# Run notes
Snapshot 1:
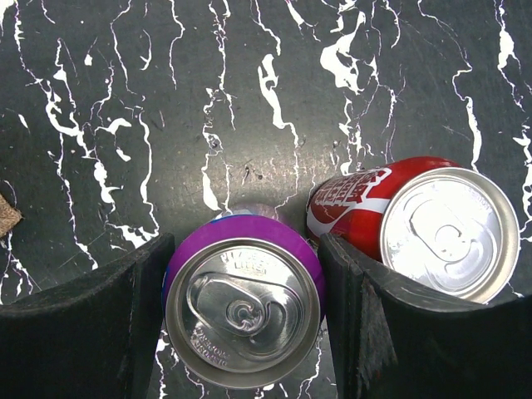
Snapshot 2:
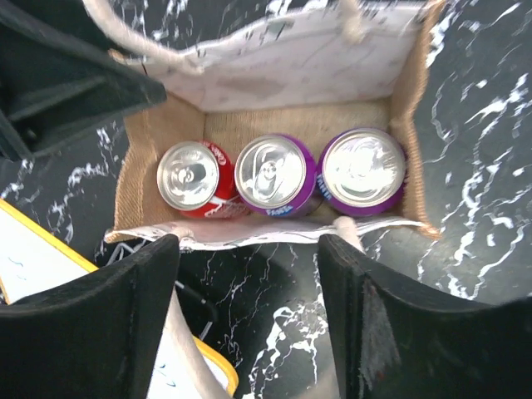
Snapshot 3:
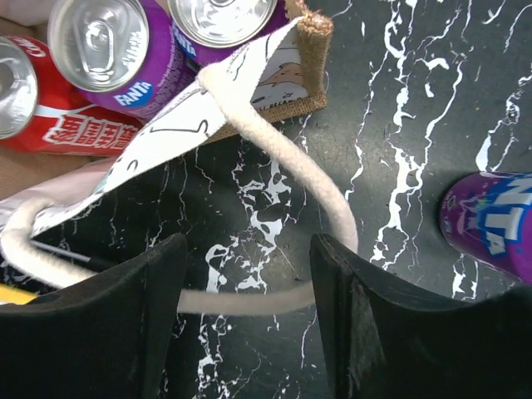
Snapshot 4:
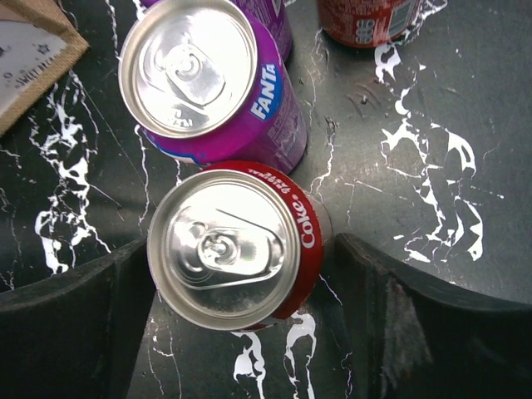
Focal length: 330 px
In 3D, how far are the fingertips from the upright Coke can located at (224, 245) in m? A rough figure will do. 0.04
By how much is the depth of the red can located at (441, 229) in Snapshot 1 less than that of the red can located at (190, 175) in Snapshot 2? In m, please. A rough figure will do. 0.14
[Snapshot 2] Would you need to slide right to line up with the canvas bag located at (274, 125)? Yes.
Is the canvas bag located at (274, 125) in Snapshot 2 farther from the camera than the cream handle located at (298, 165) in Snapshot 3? Yes.
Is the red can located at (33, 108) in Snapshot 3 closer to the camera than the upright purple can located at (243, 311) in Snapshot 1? No.
